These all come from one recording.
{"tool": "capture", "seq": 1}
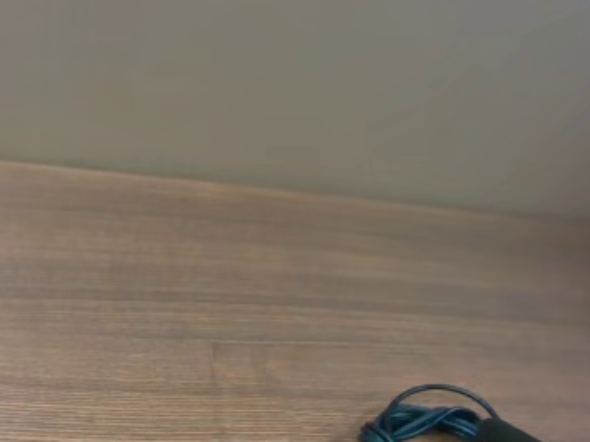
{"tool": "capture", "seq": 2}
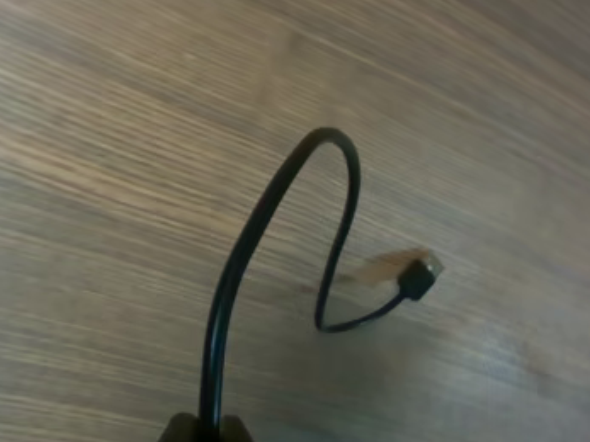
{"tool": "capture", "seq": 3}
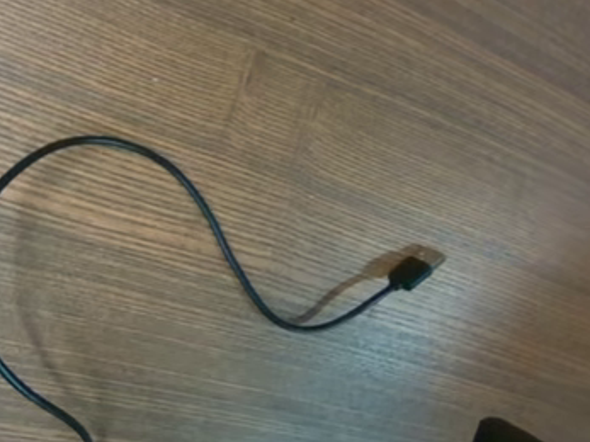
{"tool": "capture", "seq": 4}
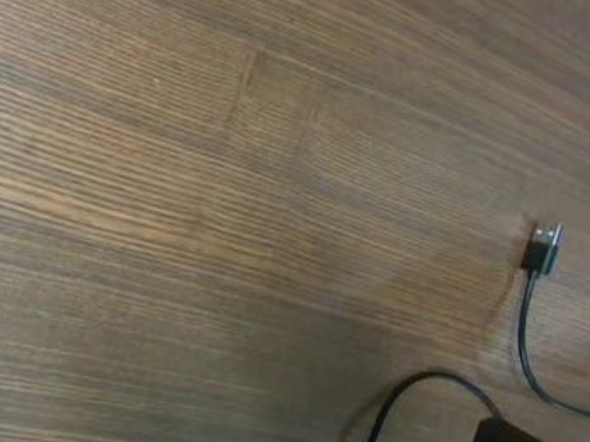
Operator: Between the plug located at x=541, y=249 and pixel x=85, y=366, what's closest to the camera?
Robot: Pixel x=85, y=366.
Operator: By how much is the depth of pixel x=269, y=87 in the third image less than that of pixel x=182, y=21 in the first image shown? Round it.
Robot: 12 inches.
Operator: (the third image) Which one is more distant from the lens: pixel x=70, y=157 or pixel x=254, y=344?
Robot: Pixel x=254, y=344.
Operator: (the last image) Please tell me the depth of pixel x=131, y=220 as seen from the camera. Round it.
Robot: 9 inches.
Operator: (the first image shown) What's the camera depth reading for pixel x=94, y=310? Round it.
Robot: 15 inches.
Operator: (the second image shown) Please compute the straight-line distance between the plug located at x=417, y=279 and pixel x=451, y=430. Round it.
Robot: 4 inches.
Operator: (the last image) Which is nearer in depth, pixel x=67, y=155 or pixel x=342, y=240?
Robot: Pixel x=67, y=155.
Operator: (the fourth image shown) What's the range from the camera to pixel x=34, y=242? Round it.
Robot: 8 inches.
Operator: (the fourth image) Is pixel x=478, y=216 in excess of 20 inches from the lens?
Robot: No.
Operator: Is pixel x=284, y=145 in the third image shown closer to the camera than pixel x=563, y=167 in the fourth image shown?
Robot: Yes.
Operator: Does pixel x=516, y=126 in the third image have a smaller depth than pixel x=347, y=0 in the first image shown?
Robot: Yes.
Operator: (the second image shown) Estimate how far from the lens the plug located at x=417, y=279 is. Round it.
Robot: 11 inches.
